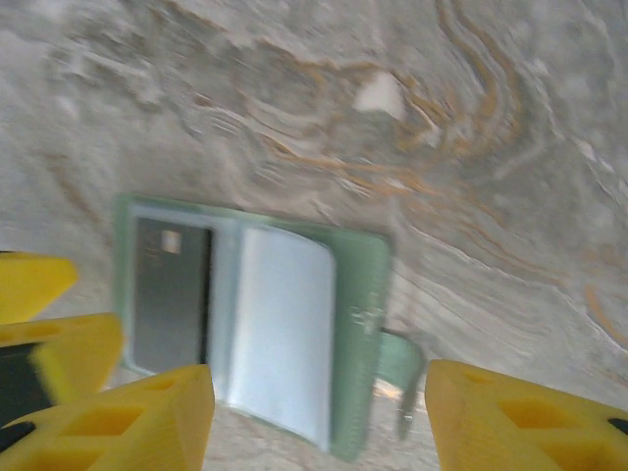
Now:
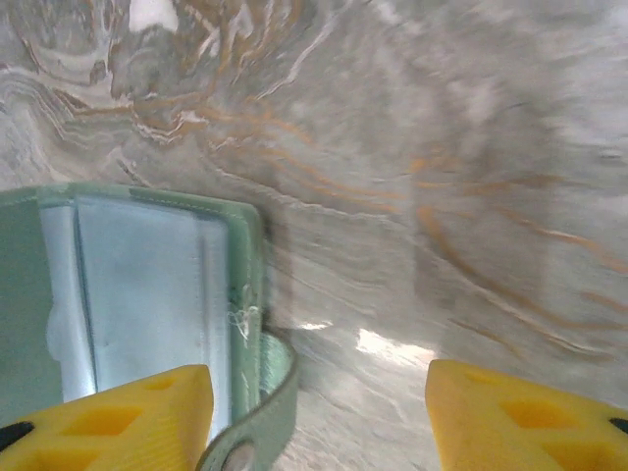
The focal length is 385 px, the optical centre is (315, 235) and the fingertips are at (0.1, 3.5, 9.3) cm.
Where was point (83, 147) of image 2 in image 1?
[277, 184]
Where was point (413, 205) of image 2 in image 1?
[581, 284]
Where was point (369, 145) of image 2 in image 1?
[553, 236]
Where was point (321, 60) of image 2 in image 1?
[527, 170]
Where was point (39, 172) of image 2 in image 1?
[221, 194]
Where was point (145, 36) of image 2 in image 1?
[368, 117]
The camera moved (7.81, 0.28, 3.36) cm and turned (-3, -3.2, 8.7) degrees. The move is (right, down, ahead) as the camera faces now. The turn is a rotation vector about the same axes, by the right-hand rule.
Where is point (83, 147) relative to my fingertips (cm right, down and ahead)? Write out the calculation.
In image 1: (277, 184)
Lens distortion: small
Without the rotation = (277, 184) rotated by (3, 3.2, -8.7) degrees = (290, 168)
Parallax in x = 290 - 83 = 207 px
Pixels from centre = 290 - 315 = -25 px
Depth = (focal length * move right - pixels from centre * move ahead) / parallax = (385 * 7.81 - (-25) * 3.36) / 207 = (3006.85 - (-84)) / 207 = 3090.85 / 207 = 14.9 cm
Right of the camera ≈ -9.1 cm
Down from the camera ≈ -3.5 cm
Offset = (right, down, depth) - fingertips = (-9.1, -3.5, 14.9) - (0.1, 3.5, 9.3) = (-9.2, -7.0, 5.6) cm
If I closed now, would that point be between the fingertips? no
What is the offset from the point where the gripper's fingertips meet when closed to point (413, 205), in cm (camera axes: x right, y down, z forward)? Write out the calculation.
In image 1: (581, 284)
Lens distortion: small
Without the rotation = (581, 284) rotated by (3, 3.2, -8.7) degrees = (616, 221)
Parallax in x = 616 - 413 = 203 px
Pixels from centre = 616 - 315 = 301 px
Depth = (focal length * move right - pixels from centre * move ahead) / parallax = (385 * 7.81 - 301 * 3.36) / 203 = (3006.85 - 1011.36) / 203 = 1995.49 / 203 = 9.8 cm
Right of the camera = (x - centre x) * depth / focal length = (413 - 315) * 9.8 / 385 = 2.5 cm
Down from the camera = (y - centre y) * depth / focal length = (205 - 235) * 9.8 / 385 = -0.8 cm
Offset = (right, down, depth) - fingertips = (2.5, -0.8, 9.8) - (0.1, 3.5, 9.3) = (2.4, -4.3, 0.5) cm
If I closed now, would that point be between the fingertips? no
